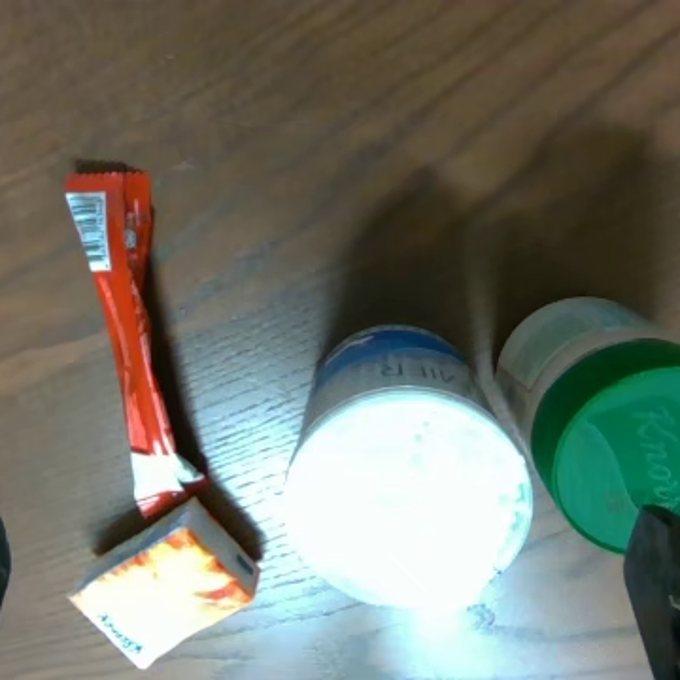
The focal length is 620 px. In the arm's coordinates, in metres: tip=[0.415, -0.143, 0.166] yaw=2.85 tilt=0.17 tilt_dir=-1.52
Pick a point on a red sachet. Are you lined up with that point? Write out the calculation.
Red sachet: at (108, 195)
Going straight down, the gripper lands at: (336, 311)
Offset right in the picture ≈ -0.093 m
Offset up in the picture ≈ 0.049 m
Picture right, in the arm's axes = (cos(yaw), sin(yaw)) = (cos(2.85), sin(2.85)) = (-0.958, 0.287)
Picture up, in the arm's axes = (-sin(yaw), cos(yaw)) = (-0.287, -0.958)
Move = offset right · picture right + offset up · picture up = -0.093 · (-0.958, 0.287) + 0.049 · (-0.287, -0.958) = (0.075, -0.074) m
Goal = tip + move = (0.415, -0.143) + (0.075, -0.074) = (0.490, -0.217) m
Distance to move = √(0.075² + (-0.074)²) = 0.105 m
Lined up (within 0.02 m)? 0.105 ≥ 0.02, so no
